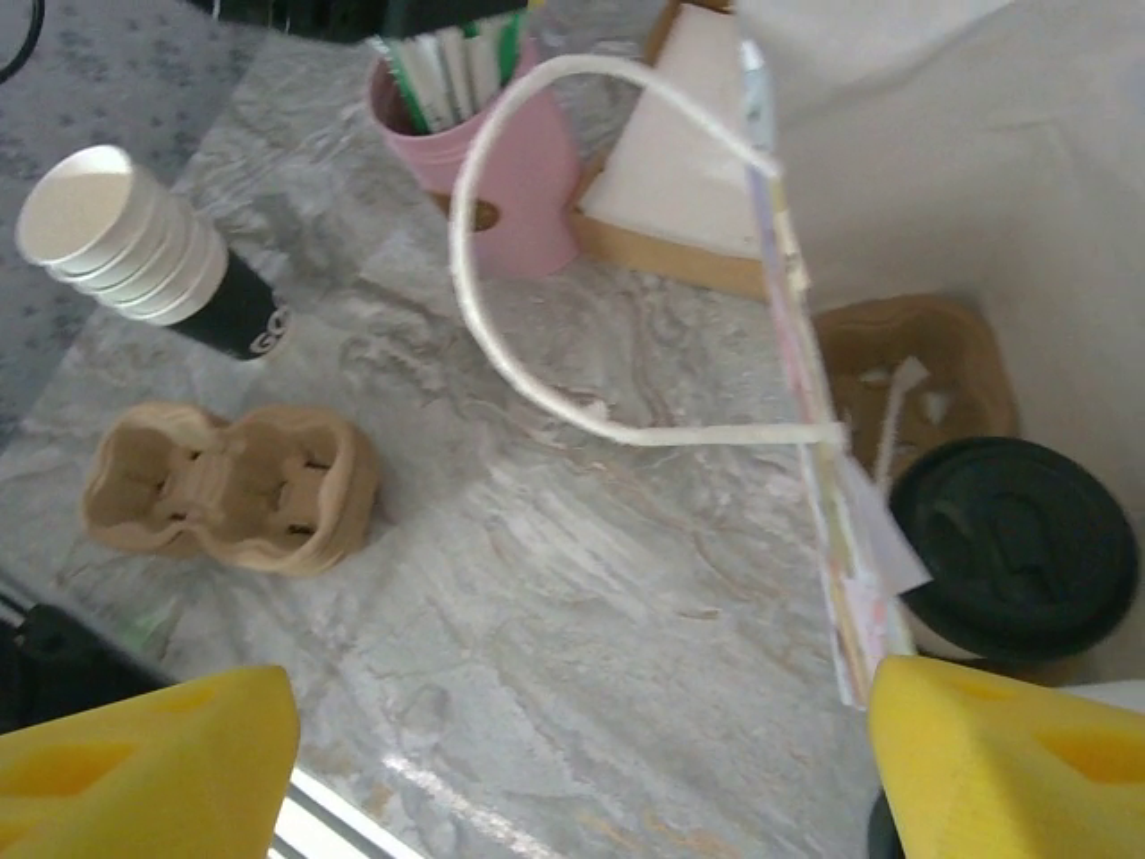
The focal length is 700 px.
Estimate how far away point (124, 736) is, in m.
0.071
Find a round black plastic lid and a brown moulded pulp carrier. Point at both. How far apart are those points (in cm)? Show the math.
Round black plastic lid: pixel (1011, 546), depth ≈ 25.8 cm
Brown moulded pulp carrier: pixel (970, 365), depth ≈ 37.6 cm
Offset across the image ≈ 9.4 cm
Depth offset = 37.6 - 25.8 = 11.8 cm
Total distance = sqrt(offset across the image^2 + depth offset^2) = sqrt(9.4^2 + 11.8^2) = 15.1 cm
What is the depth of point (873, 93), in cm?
25.0
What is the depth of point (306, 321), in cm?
58.3
